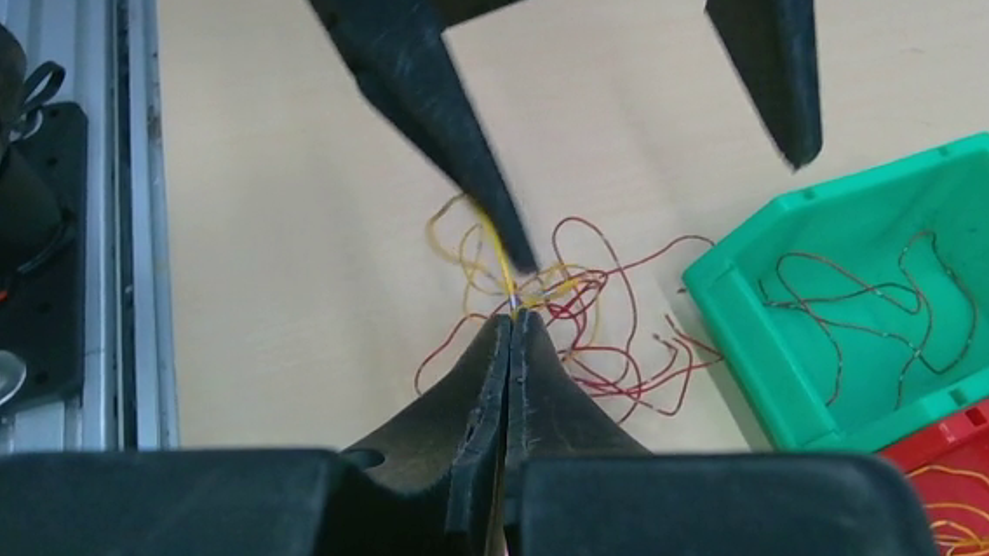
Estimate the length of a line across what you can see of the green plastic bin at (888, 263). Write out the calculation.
True size ≈ 12.0 cm
Edges: (847, 177), (958, 408)
Size in pixels = √((958 - 847)² + (408 - 177)²) = 256 px
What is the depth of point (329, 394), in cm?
34.4
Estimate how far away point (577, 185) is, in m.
0.428
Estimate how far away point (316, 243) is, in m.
0.391
